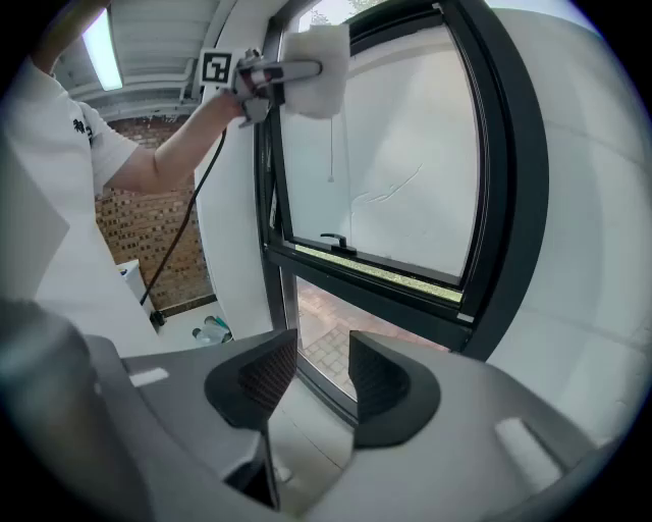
Question: Estimate the distance between the camera and the point at 339,231. Measure in cm. Digits only.
Answer: 56.0

Question: Is the point at 332,369 in front of the point at 274,337, as seen from the camera? Write 1 for yes and 0 for no.
Answer: 0

Question: Is the point at 395,381 in front of the point at 441,194, as seen from the camera? Write 1 for yes and 0 for no.
Answer: 1

